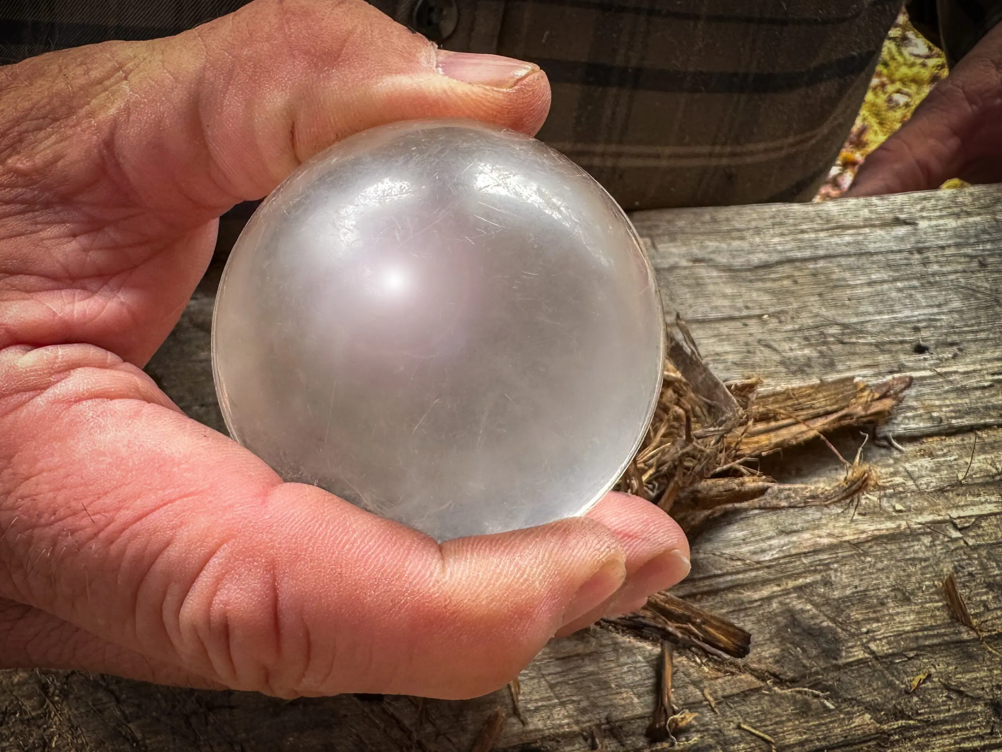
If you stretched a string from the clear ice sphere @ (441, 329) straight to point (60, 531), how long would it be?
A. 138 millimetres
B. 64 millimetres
B.

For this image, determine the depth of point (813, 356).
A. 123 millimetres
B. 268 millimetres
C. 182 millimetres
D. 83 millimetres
B.

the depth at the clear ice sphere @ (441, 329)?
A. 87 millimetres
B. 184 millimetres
B.

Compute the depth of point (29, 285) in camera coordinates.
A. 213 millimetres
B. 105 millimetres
A.

